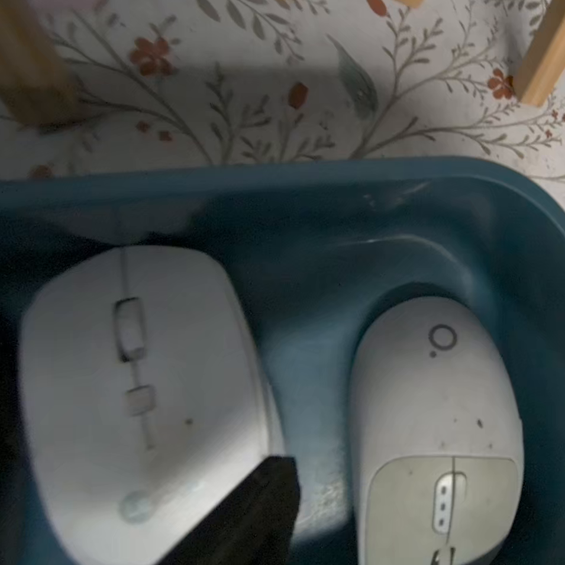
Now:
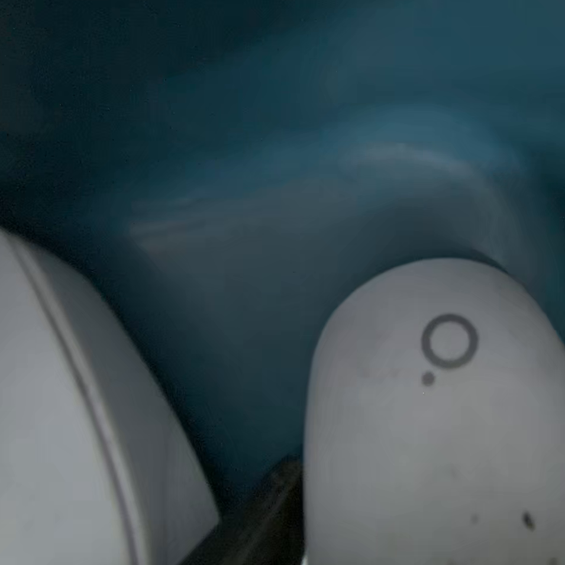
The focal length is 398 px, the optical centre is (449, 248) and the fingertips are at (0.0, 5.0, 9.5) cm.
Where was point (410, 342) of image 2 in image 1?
[423, 336]
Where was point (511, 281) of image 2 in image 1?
[463, 313]
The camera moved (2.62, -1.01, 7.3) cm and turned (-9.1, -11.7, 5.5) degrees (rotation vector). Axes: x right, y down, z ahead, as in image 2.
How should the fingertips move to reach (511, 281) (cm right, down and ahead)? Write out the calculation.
In image 1: (463, 313)
Lens distortion: small
Corrected for the turn = (463, 313) rotated by (9.1, 11.7, -5.5) degrees = (549, 244)
Parallax in x = 549 - 511 = 38 px
Pixels from centre = 549 - 449 = 100 px
Depth = (focal length * move right - pixels from centre * move ahead) / parallax = (398 * 2.62 - 100 * 7.3) / 38 = (1042.76 - 730) / 38 = 312.76 / 38 = 8.2 cm
Right of the camera = (x - centre x) * depth / focal length = (511 - 449) * 8.2 / 398 = 1.3 cm
Down from the camera = (y - centre y) * depth / focal length = (281 - 248) * 8.2 / 398 = 0.7 cm
From the fingertips = (right, down, depth) - fingertips = (1.3, 0.7, 8.2) - (0.0, 5.0, 9.5) = (1.3, -4.3, -1.3) cm
If I closed now, would that point be between the fingertips? no
